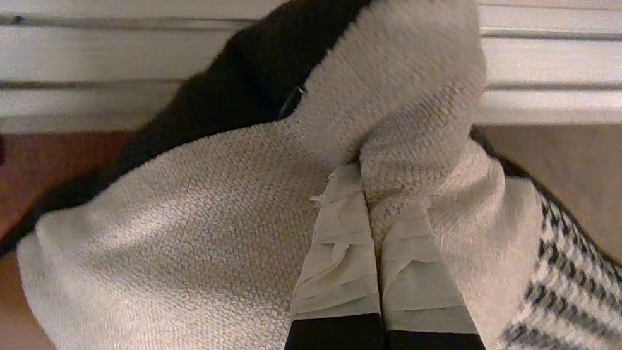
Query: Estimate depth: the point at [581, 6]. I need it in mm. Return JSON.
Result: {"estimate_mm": 400}
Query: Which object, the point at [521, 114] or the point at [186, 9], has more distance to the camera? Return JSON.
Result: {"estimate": "point at [521, 114]"}
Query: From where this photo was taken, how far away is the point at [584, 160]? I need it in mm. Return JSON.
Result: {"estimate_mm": 523}
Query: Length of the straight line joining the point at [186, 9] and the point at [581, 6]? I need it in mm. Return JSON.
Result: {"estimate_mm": 370}
